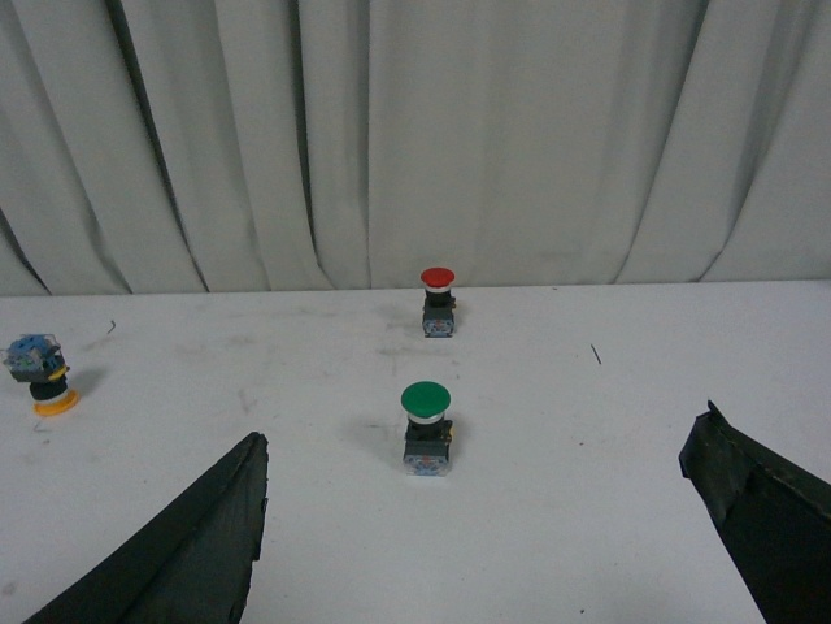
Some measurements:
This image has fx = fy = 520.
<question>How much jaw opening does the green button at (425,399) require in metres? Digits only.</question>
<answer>0.037</answer>
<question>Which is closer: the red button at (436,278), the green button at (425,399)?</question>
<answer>green button</answer>
